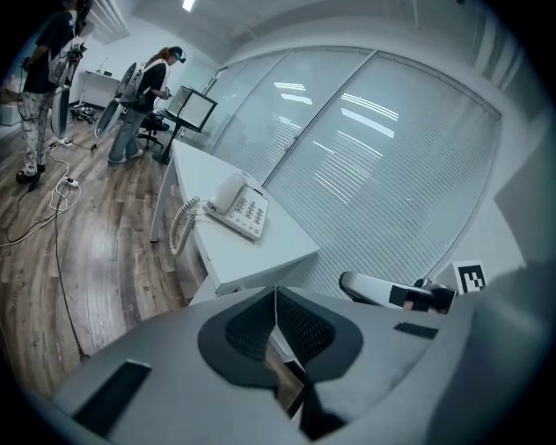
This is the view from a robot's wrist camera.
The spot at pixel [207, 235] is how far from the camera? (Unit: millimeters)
about 244 mm
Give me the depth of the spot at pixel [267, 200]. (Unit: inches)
about 18.4 in
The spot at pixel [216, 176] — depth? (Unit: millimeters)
about 526 mm
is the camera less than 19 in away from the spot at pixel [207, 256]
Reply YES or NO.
YES
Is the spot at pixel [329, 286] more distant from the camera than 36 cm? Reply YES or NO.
YES
